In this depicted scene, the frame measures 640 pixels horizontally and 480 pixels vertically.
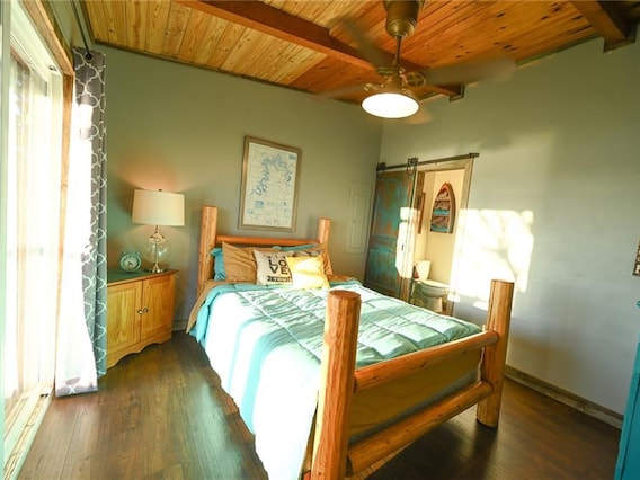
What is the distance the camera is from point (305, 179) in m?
3.74

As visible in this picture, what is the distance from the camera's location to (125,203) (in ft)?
9.32

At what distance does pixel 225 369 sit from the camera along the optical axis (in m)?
1.91

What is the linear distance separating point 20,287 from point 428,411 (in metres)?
2.29

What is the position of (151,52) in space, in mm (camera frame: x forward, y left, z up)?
(2830, 1602, 1791)

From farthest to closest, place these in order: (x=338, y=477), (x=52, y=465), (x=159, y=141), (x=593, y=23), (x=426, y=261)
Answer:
(x=426, y=261), (x=159, y=141), (x=593, y=23), (x=52, y=465), (x=338, y=477)

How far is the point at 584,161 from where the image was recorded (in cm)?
232

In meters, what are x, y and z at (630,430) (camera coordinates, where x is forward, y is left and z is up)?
(1.49, -1.60, -0.98)

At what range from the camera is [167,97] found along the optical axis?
9.68 ft

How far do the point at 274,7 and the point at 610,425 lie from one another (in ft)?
12.8

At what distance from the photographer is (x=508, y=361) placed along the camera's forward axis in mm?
2719

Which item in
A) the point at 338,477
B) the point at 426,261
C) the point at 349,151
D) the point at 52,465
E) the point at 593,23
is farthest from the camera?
the point at 426,261

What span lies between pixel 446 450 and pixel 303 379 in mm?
1148

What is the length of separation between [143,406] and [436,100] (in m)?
4.08

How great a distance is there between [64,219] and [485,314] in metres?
3.54

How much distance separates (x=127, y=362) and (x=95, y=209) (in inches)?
51.0

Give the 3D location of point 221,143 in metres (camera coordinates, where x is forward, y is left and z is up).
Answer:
(3.22, 1.07, 1.05)

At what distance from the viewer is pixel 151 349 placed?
2673mm

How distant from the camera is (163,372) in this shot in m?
2.34

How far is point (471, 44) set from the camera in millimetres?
2482

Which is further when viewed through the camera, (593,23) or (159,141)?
(159,141)

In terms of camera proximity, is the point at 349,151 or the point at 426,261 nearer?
the point at 349,151

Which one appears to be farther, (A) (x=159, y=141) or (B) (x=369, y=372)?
(A) (x=159, y=141)
